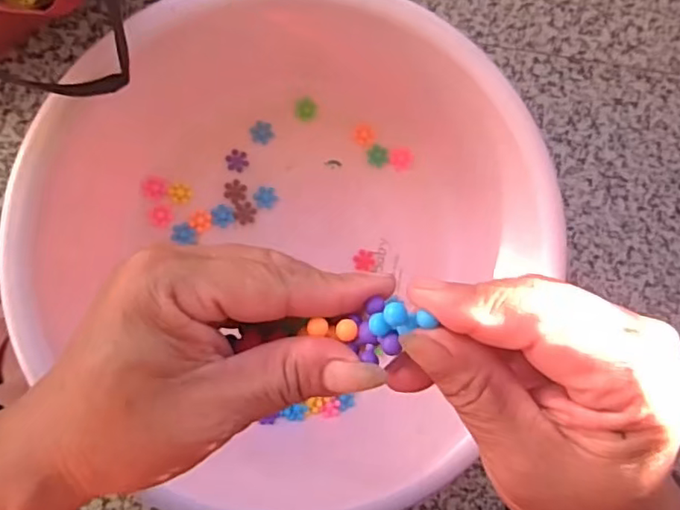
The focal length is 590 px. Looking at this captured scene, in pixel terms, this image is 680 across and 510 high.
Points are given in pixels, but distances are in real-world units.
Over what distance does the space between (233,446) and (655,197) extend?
594 millimetres

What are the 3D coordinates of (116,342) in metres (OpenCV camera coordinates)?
(-0.066, 0.026, 0.177)

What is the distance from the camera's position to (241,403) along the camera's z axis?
0.611ft

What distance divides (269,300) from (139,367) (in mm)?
43

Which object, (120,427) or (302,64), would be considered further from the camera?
(302,64)

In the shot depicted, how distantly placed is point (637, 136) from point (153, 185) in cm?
59.1

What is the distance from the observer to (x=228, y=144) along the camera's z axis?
0.66m

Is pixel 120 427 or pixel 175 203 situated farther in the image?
pixel 175 203

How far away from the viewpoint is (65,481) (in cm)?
18.7

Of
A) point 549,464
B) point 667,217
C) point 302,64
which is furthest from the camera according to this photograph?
point 667,217

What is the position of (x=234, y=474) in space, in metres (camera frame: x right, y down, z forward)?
(-0.106, 0.221, 0.601)

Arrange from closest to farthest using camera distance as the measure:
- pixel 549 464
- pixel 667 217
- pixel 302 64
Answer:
pixel 549 464, pixel 302 64, pixel 667 217

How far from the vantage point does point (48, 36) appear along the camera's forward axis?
2.114ft

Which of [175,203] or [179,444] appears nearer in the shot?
[179,444]

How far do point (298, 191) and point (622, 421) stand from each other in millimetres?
557

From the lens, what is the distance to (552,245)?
21.46 inches

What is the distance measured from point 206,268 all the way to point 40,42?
1.935 feet

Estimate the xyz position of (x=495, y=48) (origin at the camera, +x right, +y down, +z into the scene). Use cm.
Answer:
(18.9, -25.2, 69.8)

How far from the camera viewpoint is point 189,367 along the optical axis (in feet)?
0.60

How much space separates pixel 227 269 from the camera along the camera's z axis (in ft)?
0.62

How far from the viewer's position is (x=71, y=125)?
522 millimetres

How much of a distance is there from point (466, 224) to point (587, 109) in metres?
0.23

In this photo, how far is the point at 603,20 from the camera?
2.330 ft
